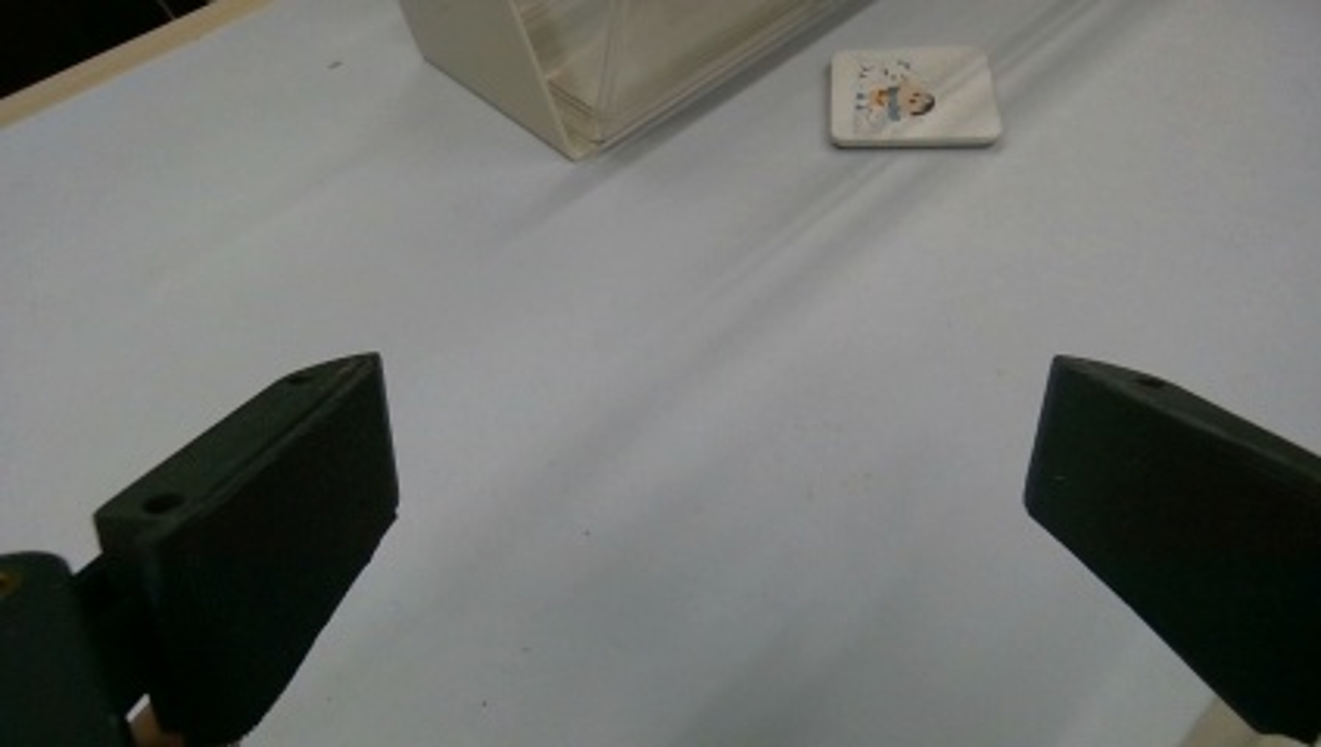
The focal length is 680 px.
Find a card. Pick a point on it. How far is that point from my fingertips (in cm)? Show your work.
Where the fingertips would meet: pixel (721, 386), depth: about 11.2 cm
Card: pixel (911, 94), depth: about 25.1 cm
Ahead = object depth - fingertip depth = 25.1 - 11.2 = 13.9 cm
Right of the fingertips: about 8.4 cm
Down from the fingertips: about -10.6 cm
Straight-line distance = sqrt(ahead^2 + right^2 + down^2) = sqrt(13.9^2 + 8.4^2 + (-10.6)^2) = 19.4 cm
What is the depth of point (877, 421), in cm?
18.2
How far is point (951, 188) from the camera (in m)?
0.228
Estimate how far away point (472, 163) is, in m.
0.271
